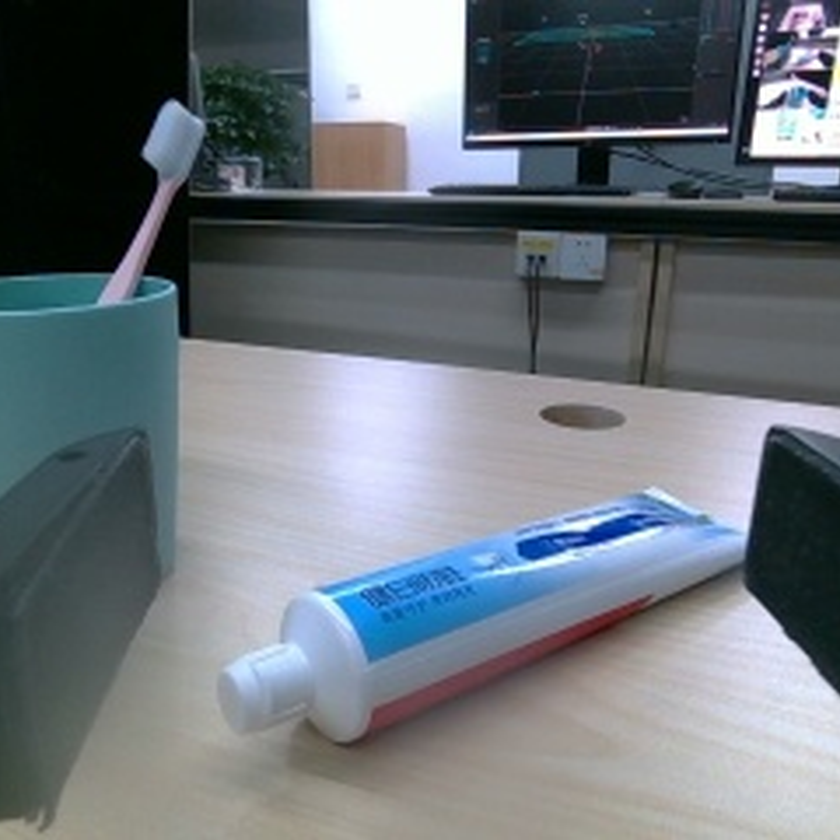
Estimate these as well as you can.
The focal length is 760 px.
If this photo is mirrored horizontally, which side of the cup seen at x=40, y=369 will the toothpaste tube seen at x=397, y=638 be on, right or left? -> Left
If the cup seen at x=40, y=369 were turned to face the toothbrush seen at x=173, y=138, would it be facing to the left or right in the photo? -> Right
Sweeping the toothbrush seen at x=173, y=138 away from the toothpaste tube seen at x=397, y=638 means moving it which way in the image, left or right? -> Left
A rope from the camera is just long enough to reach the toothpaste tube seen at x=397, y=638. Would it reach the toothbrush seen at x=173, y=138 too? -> No
